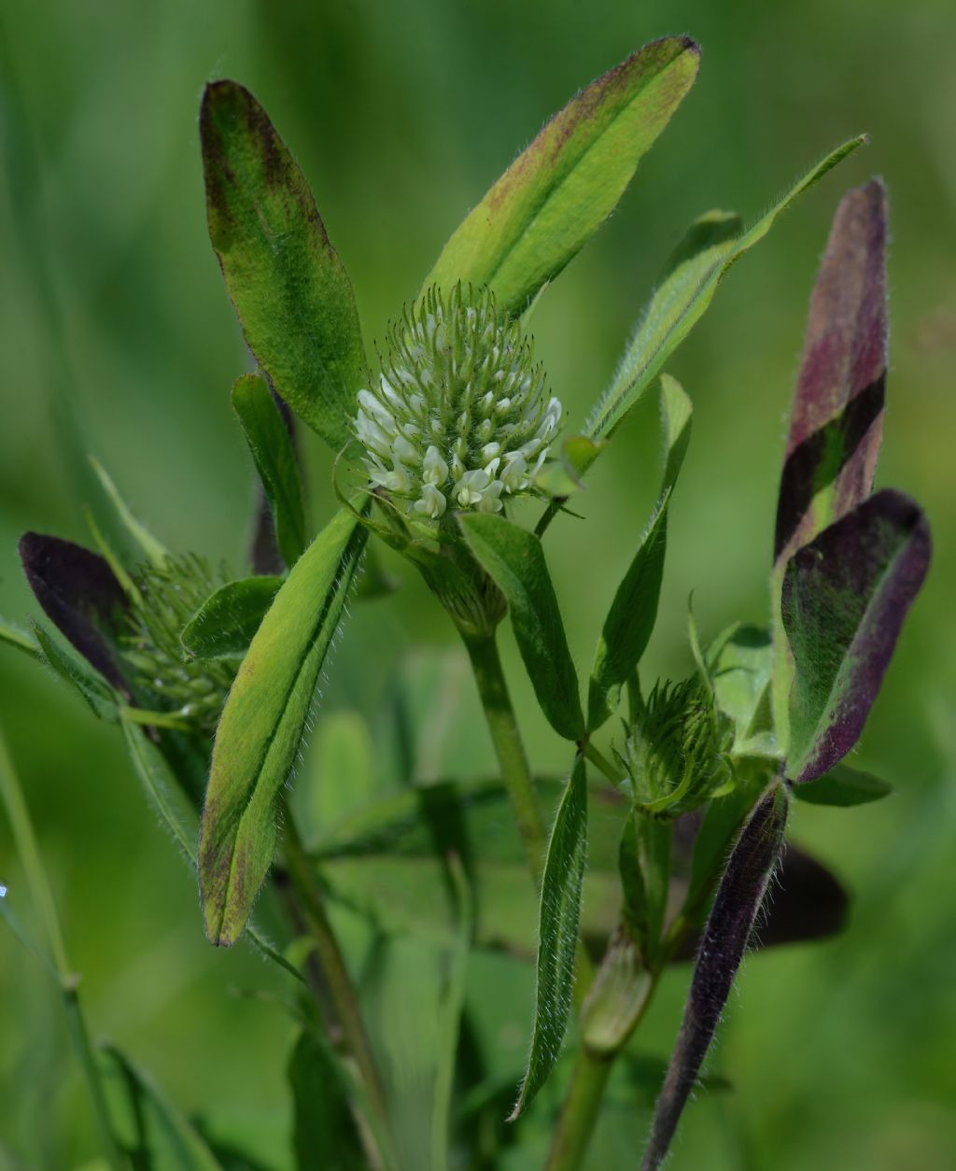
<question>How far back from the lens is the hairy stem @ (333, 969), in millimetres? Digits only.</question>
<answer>153</answer>
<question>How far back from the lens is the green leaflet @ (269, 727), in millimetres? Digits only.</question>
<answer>128</answer>
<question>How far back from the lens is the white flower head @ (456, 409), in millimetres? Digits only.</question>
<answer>134</answer>
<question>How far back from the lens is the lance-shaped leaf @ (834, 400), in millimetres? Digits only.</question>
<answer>144</answer>
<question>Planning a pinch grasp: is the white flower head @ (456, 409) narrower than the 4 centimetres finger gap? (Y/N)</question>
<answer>Y</answer>
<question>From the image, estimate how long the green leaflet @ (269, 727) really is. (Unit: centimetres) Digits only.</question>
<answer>2.9</answer>
